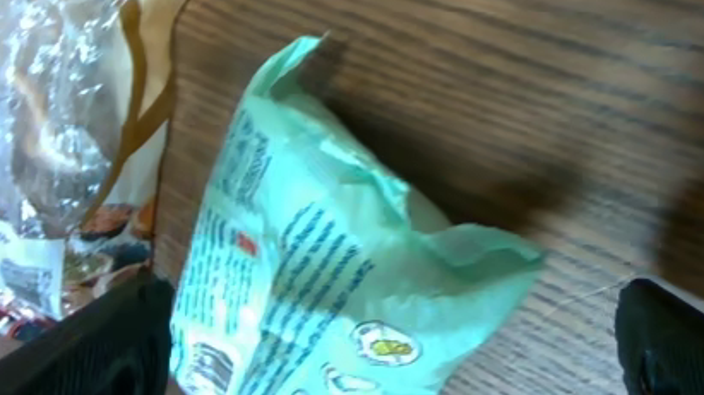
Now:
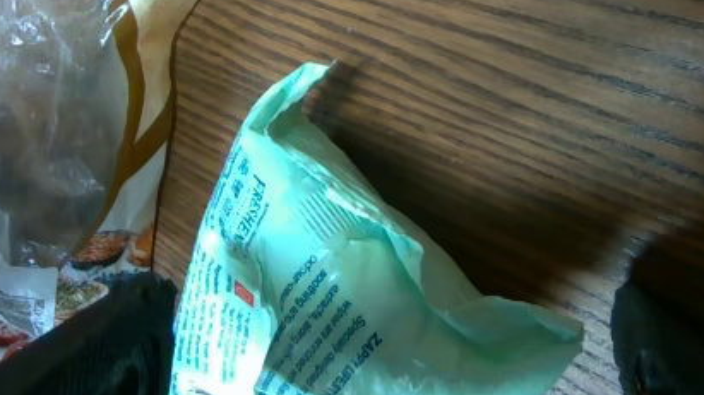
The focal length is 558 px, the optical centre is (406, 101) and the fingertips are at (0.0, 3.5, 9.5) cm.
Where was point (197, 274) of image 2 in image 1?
[203, 231]
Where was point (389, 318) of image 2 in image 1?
[379, 246]
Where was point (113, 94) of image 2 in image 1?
[118, 73]
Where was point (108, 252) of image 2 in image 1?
[112, 224]
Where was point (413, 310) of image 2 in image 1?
[400, 237]
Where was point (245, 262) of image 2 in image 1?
[248, 212]
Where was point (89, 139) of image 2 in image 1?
[95, 115]
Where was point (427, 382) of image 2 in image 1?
[412, 299]
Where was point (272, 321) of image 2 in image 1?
[273, 262]
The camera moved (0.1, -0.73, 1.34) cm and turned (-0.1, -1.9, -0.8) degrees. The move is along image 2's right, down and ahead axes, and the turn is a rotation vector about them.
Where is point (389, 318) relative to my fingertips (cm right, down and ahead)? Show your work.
Same point in image 1: (379, 246)
Lens distortion: small
With the camera's turn undone = (379, 246) rotated by (0.1, 1.9, 0.8) degrees = (396, 245)
Shift in y = 245 - 318 = -73 px
Pixels from centre = 245 - 101 = 144 px
Depth = (focal length * move down - pixels from centre * move ahead) / shift = (558 * (-0.73) - 144 * 1.34) / (-73) = (-407.34 - 192.96) / (-73) = -600.3 / (-73) = 8.2 cm
Right of the camera = (x - centre x) * depth / focal length = (389 - 406) * 8.2 / 558 = -0.2 cm
Down from the camera = (y - centre y) * depth / focal length = (318 - 101) * 8.2 / 558 = 3.2 cm
From the fingertips = (right, down, depth) - fingertips = (-0.2, 3.2, 8.2) - (0.0, 3.5, 9.5) = (-0.2, -0.3, -1.3) cm
Between the fingers? yes
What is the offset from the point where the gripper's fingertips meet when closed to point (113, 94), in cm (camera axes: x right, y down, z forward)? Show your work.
Same point in image 1: (118, 73)
Lens distortion: small
With the camera's turn undone = (118, 73) rotated by (0.1, 1.9, 0.8) degrees = (141, 69)
Shift in x = 141 - 113 = 28 px
Pixels from centre = 141 - 406 = -265 px
Depth = (focal length * move right - pixels from centre * move ahead) / shift = (558 * 0.1 - (-265) * 1.34) / 28 = (55.8 - (-355.1)) / 28 = 410.9 / 28 = 14.7 cm
Right of the camera = (x - centre x) * depth / focal length = (113 - 406) * 14.7 / 558 = -7.7 cm
Down from the camera = (y - centre y) * depth / focal length = (94 - 101) * 14.7 / 558 = -0.2 cm
From the fingertips = (right, down, depth) - fingertips = (-7.7, -0.2, 14.7) - (0.0, 3.5, 9.5) = (-7.7, -3.7, 5.2) cm
Between the fingers? no
